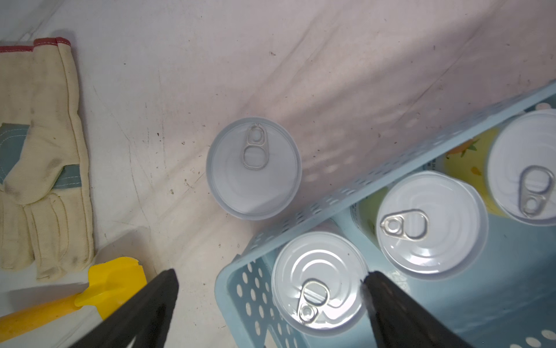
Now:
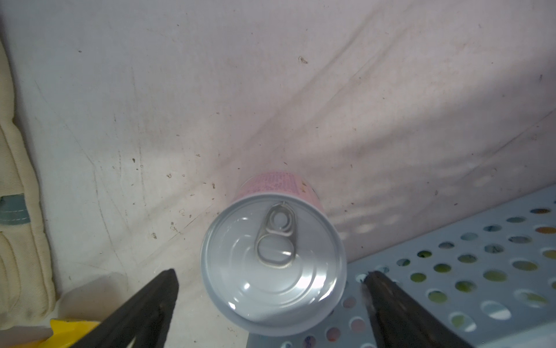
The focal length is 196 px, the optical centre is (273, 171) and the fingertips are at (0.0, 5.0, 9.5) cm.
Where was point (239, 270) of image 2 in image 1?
[233, 176]
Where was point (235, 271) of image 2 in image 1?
[231, 177]
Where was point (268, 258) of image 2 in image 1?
[250, 164]
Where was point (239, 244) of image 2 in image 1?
[231, 157]
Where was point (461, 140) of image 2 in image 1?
[389, 95]
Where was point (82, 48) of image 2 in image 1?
[126, 61]
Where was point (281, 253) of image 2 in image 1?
[259, 160]
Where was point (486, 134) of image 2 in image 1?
[406, 89]
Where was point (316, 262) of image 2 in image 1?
[282, 165]
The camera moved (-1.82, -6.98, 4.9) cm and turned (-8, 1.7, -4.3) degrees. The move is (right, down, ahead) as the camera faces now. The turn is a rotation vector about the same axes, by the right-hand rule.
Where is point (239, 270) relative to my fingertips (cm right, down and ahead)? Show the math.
Match in image 1: (233, 176)
Lens distortion: small
With the camera's turn undone = (233, 176) rotated by (8, -1.7, 4.3) degrees = (227, 145)
Disparity in y = 145 - 270 = -125 px
Pixels from centre = 145 - 171 = -26 px
Depth = (focal length * move down - pixels from centre * move ahead) / disparity = (196 * (-6.98) - (-26) * 4.9) / (-125) = (-1368.08 - (-127.4)) / (-125) = -1240.68 / (-125) = 9.9 cm
Right of the camera ~ -1.7 cm
Down from the camera ~ 4.7 cm
From the fingertips = (right, down, depth) - fingertips = (-1.7, 4.7, 9.9) - (0.0, 5.0, 9.5) = (-1.7, -0.3, 0.4) cm
Between the fingers? maybe
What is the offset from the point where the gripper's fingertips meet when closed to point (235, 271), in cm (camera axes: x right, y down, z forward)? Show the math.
Match in image 1: (231, 177)
Lens distortion: small
With the camera's turn undone = (231, 177) rotated by (8, -1.7, 4.3) degrees = (225, 146)
Disparity in y = 146 - 271 = -125 px
Pixels from centre = 146 - 171 = -25 px
Depth = (focal length * move down - pixels from centre * move ahead) / disparity = (196 * (-6.98) - (-25) * 4.9) / (-125) = (-1368.08 - (-122.5)) / (-125) = -1245.58 / (-125) = 10.0 cm
Right of the camera ~ -1.9 cm
Down from the camera ~ 4.8 cm
From the fingertips = (right, down, depth) - fingertips = (-1.9, 4.8, 10.0) - (0.0, 5.0, 9.5) = (-1.9, -0.2, 0.5) cm
Between the fingers? maybe
